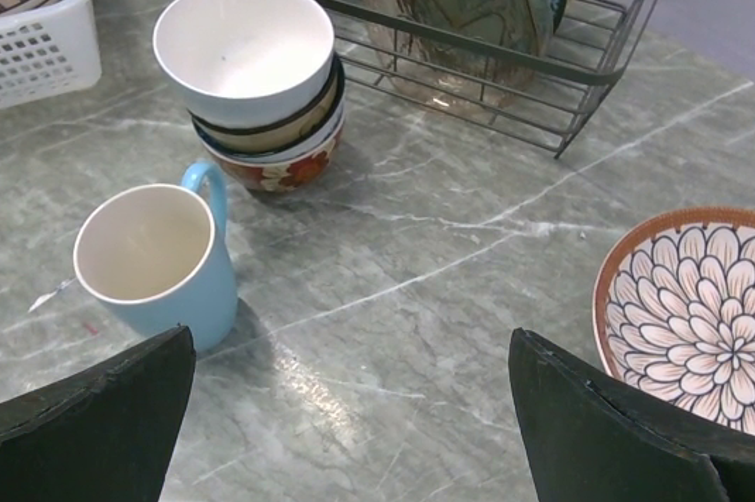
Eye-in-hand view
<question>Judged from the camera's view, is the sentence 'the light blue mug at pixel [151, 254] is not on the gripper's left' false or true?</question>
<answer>false</answer>
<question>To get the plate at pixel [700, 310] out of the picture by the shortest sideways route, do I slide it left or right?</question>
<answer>right</answer>
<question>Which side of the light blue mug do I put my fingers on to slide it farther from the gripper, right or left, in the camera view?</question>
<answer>right</answer>
